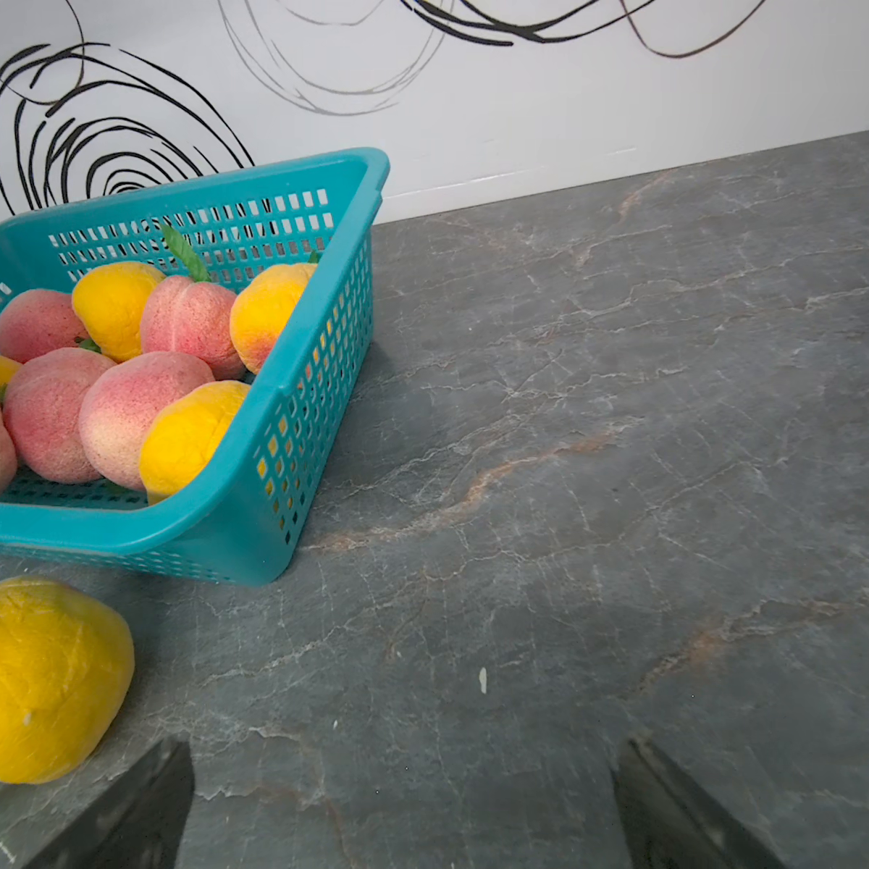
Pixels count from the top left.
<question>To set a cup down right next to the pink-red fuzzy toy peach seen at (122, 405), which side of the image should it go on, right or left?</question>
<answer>Left</answer>
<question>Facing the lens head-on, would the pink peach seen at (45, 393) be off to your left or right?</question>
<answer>Right</answer>
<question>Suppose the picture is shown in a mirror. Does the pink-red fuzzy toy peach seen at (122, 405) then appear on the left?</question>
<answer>No</answer>
